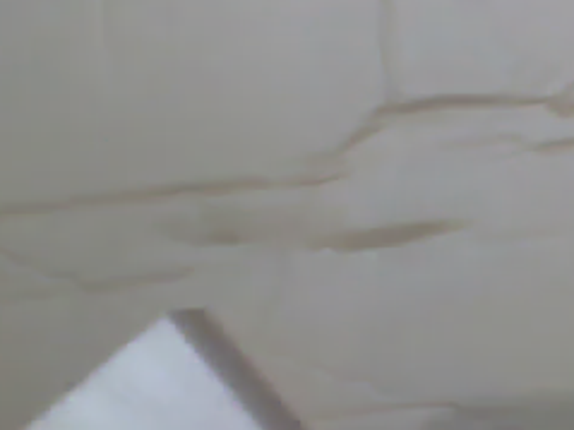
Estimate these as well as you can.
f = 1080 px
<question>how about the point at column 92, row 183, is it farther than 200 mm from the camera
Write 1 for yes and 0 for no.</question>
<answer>1</answer>
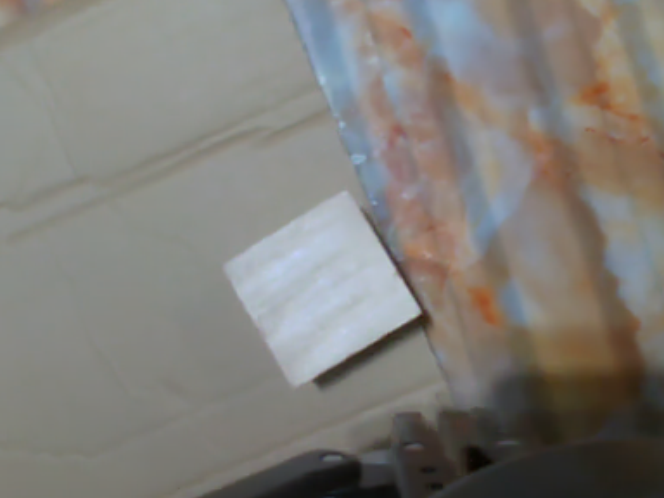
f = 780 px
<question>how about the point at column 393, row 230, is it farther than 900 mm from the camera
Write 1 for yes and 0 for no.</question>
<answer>0</answer>
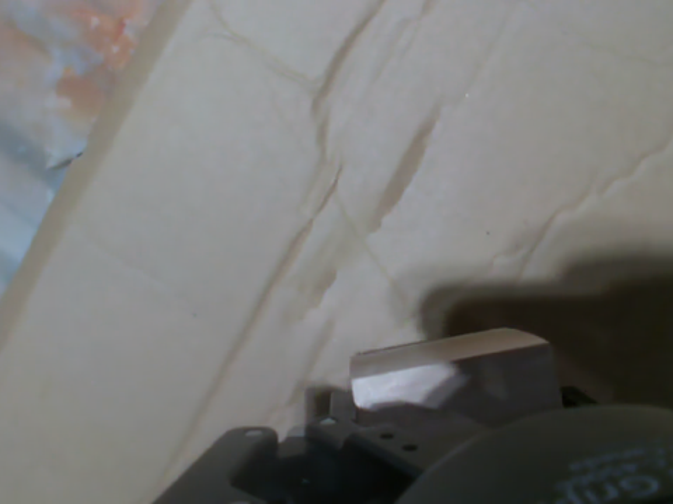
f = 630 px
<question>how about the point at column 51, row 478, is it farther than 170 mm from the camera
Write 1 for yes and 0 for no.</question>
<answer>1</answer>
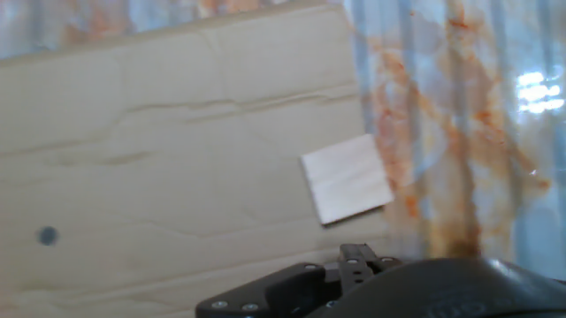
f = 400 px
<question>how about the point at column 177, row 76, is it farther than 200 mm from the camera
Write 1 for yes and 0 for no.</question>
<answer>1</answer>
